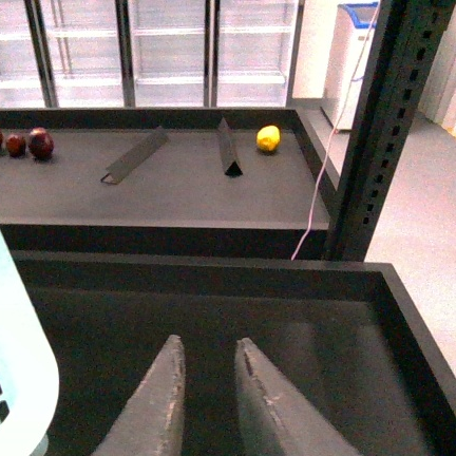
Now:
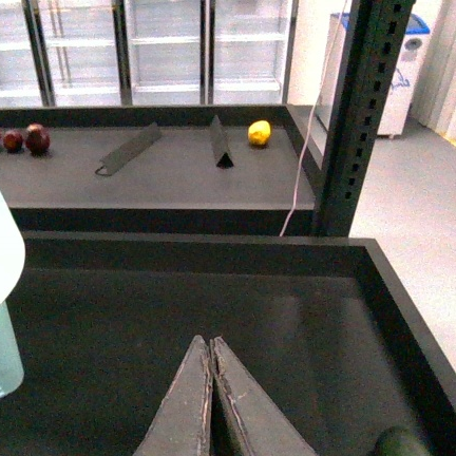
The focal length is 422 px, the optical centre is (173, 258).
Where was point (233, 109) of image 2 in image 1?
[241, 112]
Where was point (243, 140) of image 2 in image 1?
[251, 145]
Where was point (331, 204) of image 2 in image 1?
[348, 228]
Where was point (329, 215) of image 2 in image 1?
[346, 240]
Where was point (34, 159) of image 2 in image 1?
[37, 165]
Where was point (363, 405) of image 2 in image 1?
[383, 448]
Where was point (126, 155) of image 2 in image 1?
[132, 162]
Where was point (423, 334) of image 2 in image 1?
[445, 373]
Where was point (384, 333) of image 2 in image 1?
[402, 366]
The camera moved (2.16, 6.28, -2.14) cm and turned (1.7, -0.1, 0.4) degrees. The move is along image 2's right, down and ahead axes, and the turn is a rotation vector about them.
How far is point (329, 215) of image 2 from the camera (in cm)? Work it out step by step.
In image 1: (346, 240)
Lens distortion: small
Corrected for the turn = (346, 240) rotated by (-1.7, 0.1, -0.4) degrees = (347, 251)
Disparity in y = 251 - 215 = 36 px
Pixels from centre = 251 - 258 = -7 px
Depth = (focal length * move down - pixels from centre * move ahead) / disparity = (422 * 6.28 - (-7) * (-2.14)) / 36 = (2650.16 - 14.98) / 36 = 2635.18 / 36 = 73.2 cm
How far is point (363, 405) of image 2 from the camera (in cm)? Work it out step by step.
In image 1: (383, 448)
Lens distortion: small
Corrected for the turn = (383, 448) rotated by (-1.7, 0.1, -0.4) degrees = (388, 462)
Disparity in y = 462 - 405 = 57 px
Pixels from centre = 462 - 258 = 204 px
Depth = (focal length * move down - pixels from centre * move ahead) / disparity = (422 * 6.28 - 204 * (-2.14)) / 57 = (2650.16 - (-436.56)) / 57 = 3086.72 / 57 = 54.2 cm
